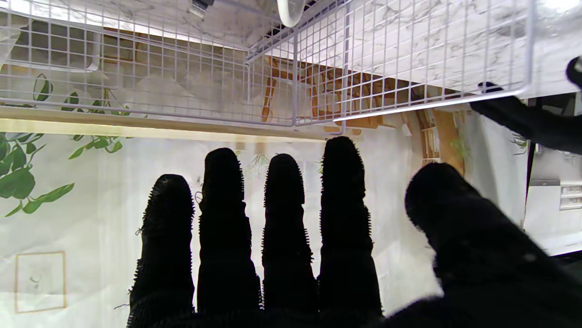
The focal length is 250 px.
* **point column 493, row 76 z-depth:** 23 inches
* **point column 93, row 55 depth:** 23 inches
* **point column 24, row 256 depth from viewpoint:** 21 inches
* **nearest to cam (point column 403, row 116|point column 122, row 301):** point column 122, row 301
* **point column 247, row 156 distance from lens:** 27 inches
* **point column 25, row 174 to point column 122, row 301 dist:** 14 inches
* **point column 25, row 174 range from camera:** 21 inches
